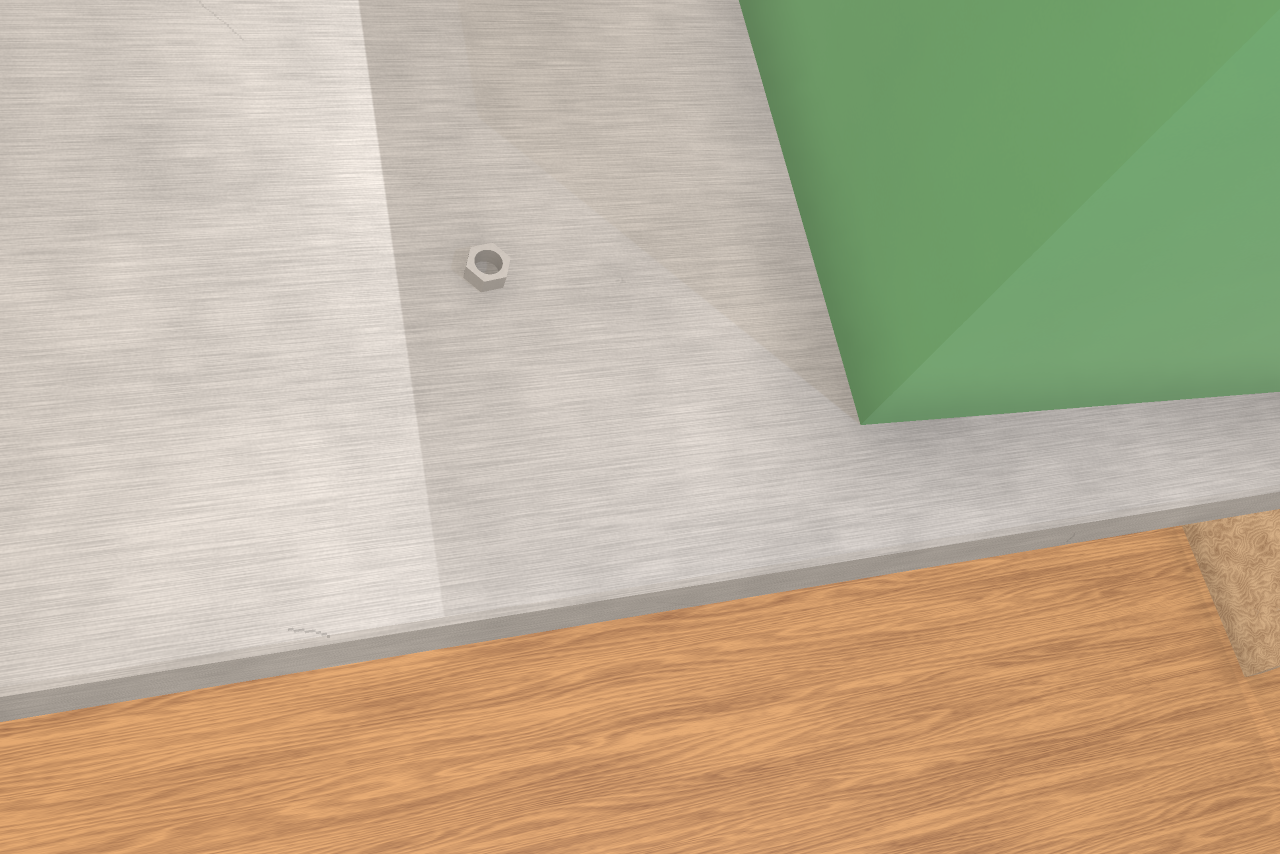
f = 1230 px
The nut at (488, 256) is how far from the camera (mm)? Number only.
388
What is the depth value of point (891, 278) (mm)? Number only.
377
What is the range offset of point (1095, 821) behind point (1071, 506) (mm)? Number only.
660
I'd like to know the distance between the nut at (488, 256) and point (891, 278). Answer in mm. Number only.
125
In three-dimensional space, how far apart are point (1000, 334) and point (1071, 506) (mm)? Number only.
87
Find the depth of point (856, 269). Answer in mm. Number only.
397
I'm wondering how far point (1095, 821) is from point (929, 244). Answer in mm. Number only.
875
